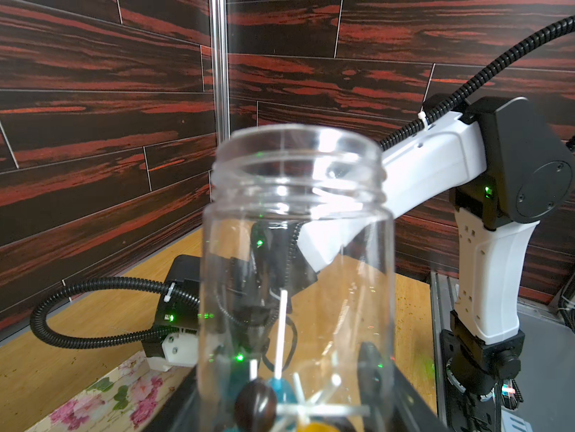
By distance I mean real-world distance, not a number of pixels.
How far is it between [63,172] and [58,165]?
15 millimetres

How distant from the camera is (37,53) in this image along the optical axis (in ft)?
1.29

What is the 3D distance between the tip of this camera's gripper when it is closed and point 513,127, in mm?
226

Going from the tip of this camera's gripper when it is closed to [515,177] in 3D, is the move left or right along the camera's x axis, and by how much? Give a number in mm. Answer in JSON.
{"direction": "right", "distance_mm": 187}

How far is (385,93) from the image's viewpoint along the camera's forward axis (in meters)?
0.59

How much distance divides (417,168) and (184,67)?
663mm

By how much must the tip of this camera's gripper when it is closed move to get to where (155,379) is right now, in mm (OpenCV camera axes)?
(-213, 194, 291)

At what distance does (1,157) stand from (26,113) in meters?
0.07

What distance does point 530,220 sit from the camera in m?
0.22

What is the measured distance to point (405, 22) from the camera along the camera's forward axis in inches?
20.81

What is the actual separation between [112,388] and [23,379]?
141 millimetres

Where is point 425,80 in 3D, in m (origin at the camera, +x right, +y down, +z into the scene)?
(0.312, -0.286, 0.549)

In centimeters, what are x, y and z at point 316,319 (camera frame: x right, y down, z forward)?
(0.7, 2.4, 6.1)

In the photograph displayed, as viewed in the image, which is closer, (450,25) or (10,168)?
(10,168)

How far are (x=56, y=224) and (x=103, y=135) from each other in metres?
0.19

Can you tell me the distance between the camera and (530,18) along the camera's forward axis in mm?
454

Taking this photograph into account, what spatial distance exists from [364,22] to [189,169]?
0.58 m

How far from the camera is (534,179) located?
7.86 inches

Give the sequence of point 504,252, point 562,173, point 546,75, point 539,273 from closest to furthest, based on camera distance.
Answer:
point 562,173 < point 504,252 < point 546,75 < point 539,273

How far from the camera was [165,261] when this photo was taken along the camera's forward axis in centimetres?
63.8

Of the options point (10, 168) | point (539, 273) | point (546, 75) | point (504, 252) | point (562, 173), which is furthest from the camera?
point (539, 273)

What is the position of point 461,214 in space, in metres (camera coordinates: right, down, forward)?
(0.201, -0.001, 0.278)

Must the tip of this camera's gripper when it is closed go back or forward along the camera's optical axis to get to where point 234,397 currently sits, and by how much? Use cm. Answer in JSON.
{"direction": "back", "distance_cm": 3.6}

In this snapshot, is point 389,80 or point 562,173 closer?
point 562,173

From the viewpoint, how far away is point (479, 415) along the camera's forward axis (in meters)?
0.37

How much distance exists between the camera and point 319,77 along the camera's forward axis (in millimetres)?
636

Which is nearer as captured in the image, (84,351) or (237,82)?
(84,351)
